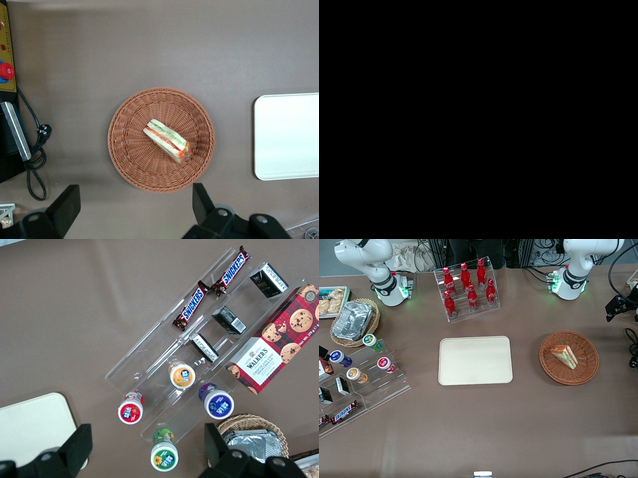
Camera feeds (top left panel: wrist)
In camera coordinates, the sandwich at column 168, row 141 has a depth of 48.3 cm.
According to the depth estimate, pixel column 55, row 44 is 55.3 cm from the camera.
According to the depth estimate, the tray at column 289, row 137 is 59.7 cm from the camera.
